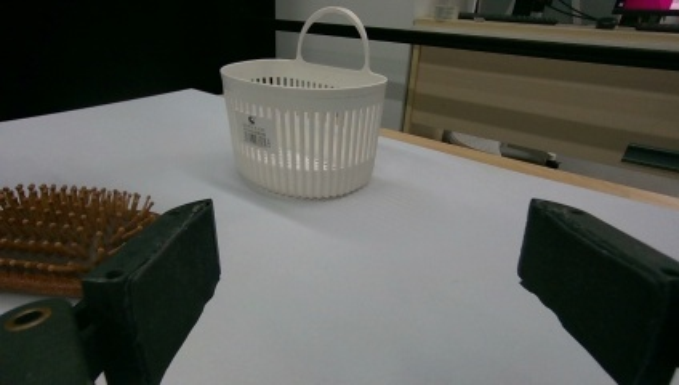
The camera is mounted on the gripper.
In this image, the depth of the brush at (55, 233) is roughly 21.1 centimetres.
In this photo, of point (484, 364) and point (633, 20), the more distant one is point (633, 20).
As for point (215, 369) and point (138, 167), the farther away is point (138, 167).
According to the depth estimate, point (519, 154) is 192.6 centimetres from the camera.
